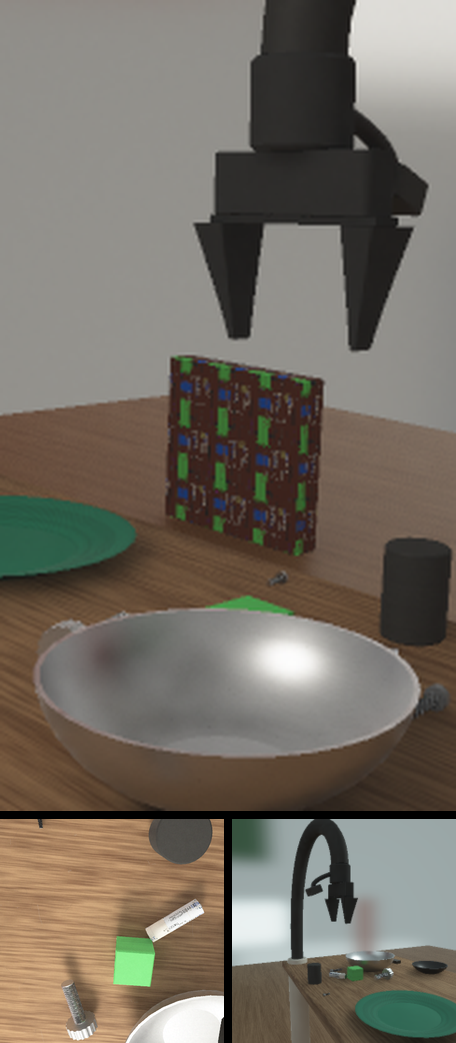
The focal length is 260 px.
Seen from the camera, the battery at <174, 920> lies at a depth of 0.285 m.
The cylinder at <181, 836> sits 0.211 m from the camera.
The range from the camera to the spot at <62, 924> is 0.311 m.
